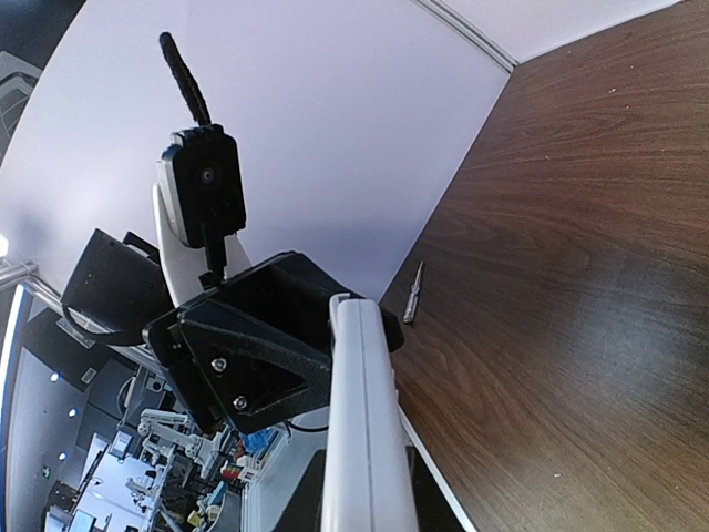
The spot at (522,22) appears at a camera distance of 62.0 centimeters.
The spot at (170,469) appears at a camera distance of 317.2 centimeters.
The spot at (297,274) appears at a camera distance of 18.3 centimeters.
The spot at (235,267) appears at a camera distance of 20.0 centimeters.
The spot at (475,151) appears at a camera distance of 70.6 centimeters.
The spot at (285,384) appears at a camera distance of 16.6 centimeters.
